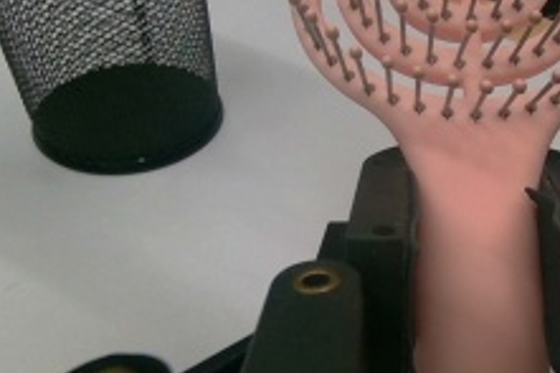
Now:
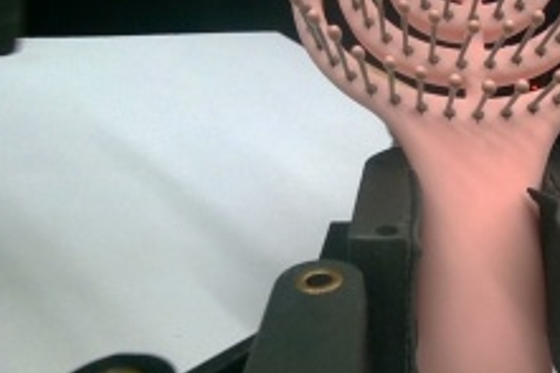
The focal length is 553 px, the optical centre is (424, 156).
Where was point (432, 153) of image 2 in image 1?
moved
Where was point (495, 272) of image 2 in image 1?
moved
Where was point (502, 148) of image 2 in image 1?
moved
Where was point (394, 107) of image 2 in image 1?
moved
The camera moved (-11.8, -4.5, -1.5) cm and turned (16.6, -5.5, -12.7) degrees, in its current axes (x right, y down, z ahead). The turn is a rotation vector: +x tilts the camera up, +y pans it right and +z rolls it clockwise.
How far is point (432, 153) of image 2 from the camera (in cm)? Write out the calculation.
Same point in image 1: it moved, so can't triangulate
Depth ≈ 7.9 cm
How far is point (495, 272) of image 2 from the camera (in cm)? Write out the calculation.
Same point in image 1: it moved, so can't triangulate
Depth ≈ 7.8 cm
